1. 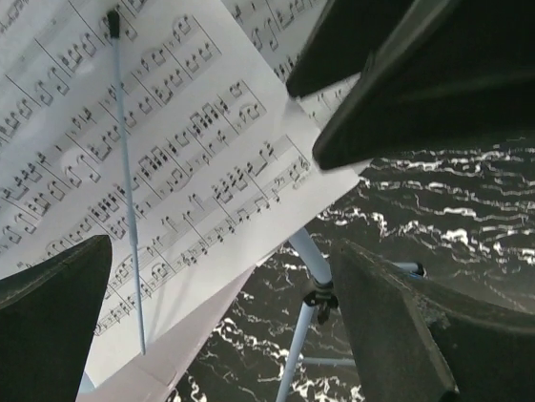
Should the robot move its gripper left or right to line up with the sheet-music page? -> Left
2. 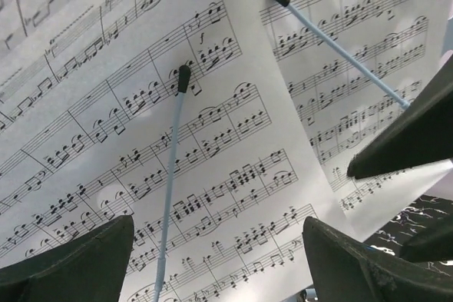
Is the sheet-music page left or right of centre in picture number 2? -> Left
